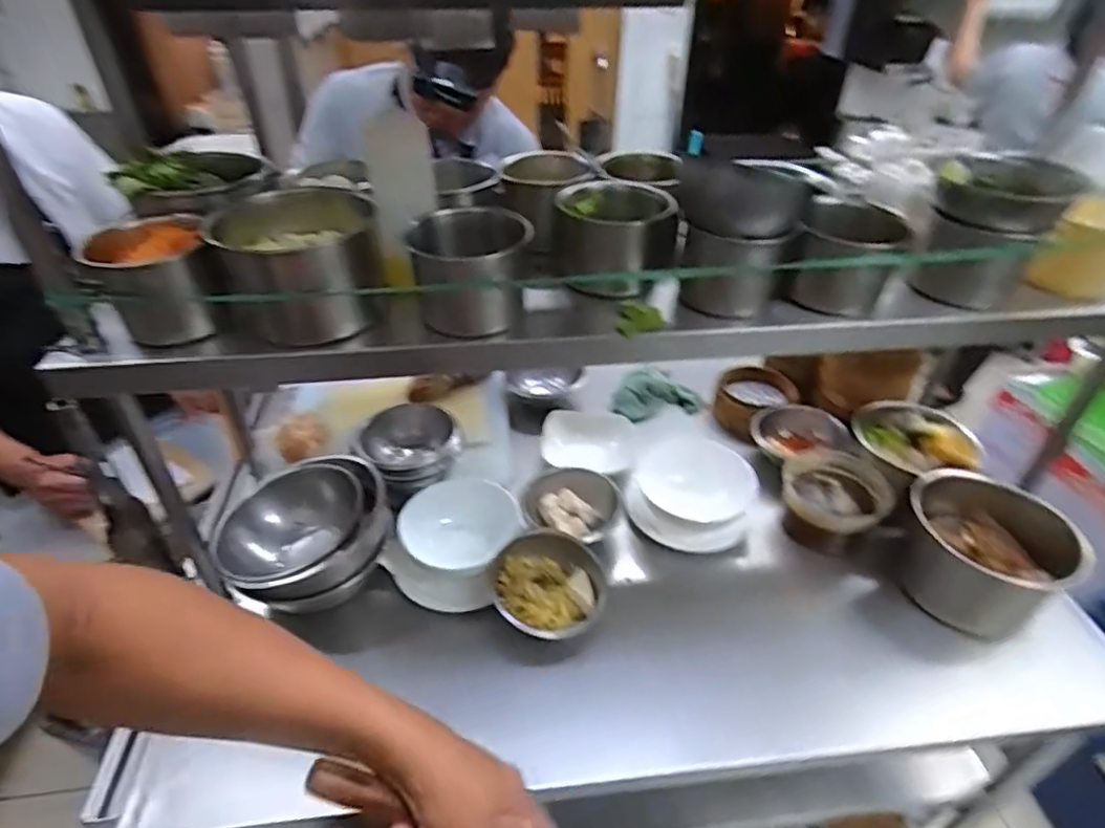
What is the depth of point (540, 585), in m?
0.799
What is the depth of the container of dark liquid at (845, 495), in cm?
94.7
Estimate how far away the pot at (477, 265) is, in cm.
64.9
